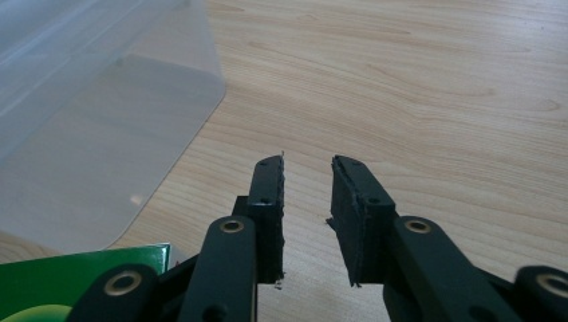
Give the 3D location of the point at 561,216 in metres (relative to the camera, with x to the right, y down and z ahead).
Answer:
(0.158, 0.031, 0.164)

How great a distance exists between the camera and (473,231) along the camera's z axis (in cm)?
16.4

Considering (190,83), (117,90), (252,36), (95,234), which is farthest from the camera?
(252,36)

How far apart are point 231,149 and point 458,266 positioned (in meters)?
0.173

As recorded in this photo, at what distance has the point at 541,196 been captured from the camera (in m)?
0.171

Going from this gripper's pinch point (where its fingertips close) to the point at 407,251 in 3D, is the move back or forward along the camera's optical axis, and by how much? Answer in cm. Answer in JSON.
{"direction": "back", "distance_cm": 5.0}

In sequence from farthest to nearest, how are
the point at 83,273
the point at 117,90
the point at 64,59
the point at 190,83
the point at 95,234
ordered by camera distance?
the point at 190,83
the point at 95,234
the point at 117,90
the point at 64,59
the point at 83,273

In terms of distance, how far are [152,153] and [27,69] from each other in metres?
0.084

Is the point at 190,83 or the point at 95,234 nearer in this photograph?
the point at 95,234

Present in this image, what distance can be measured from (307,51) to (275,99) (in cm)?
6.7

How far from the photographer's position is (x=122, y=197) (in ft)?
0.573

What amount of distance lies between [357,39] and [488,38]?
0.377ft

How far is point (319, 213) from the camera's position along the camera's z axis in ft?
0.583

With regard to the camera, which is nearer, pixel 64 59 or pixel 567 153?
pixel 64 59

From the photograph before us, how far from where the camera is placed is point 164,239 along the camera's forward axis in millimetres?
178

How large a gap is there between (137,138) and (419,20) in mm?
274

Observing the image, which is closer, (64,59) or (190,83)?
(64,59)

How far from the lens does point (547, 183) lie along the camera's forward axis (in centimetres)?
17.6

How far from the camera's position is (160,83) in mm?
172

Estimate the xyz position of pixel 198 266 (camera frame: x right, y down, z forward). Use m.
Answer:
(-0.017, 0.021, 0.059)

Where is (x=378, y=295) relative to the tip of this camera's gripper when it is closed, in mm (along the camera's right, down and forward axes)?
(40, 61, 37)

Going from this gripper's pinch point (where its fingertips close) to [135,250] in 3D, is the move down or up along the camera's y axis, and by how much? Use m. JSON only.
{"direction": "down", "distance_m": 0.021}

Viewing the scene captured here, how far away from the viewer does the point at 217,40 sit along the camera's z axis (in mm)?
291

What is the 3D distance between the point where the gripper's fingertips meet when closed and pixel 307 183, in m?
0.079

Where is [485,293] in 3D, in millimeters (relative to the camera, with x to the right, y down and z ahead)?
(36, 23, 51)

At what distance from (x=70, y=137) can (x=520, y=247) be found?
23.5cm

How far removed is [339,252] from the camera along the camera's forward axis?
16.3cm
